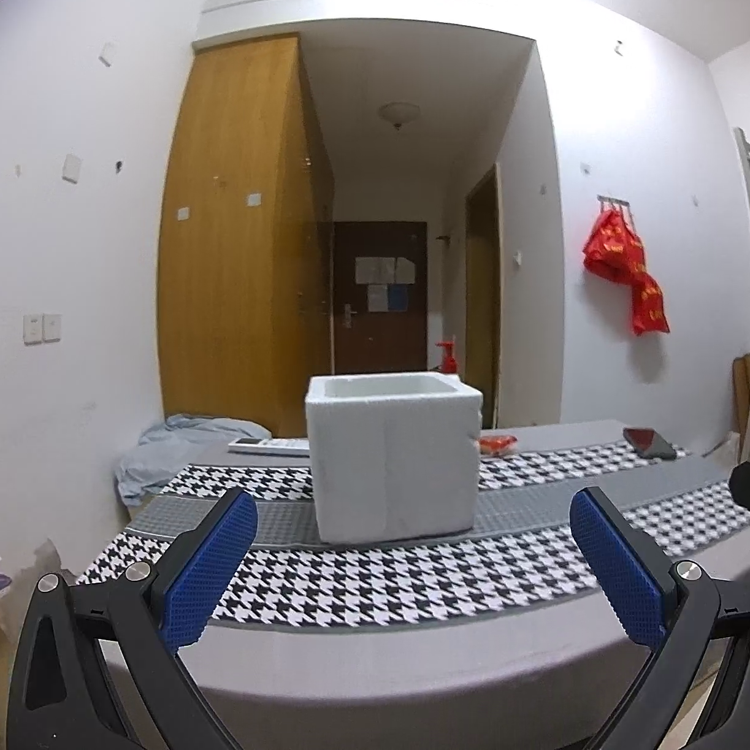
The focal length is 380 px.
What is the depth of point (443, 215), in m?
3.872
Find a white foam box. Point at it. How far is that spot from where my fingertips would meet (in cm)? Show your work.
Where the fingertips would meet: pixel (411, 478), depth ≈ 13.1 cm
White foam box: pixel (394, 441), depth ≈ 37.1 cm
Forward = object depth − fingertip depth = 37.1 − 13.1 = 24.0 cm
Right of the fingertips ≈ -1.7 cm
Down from the fingertips ≈ 2.6 cm
Distance = √(forward² + right² + down²) = √(24.0² + (-1.7)² + 2.6²) = 24.2 cm
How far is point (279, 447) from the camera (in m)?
0.652
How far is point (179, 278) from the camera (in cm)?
144.0
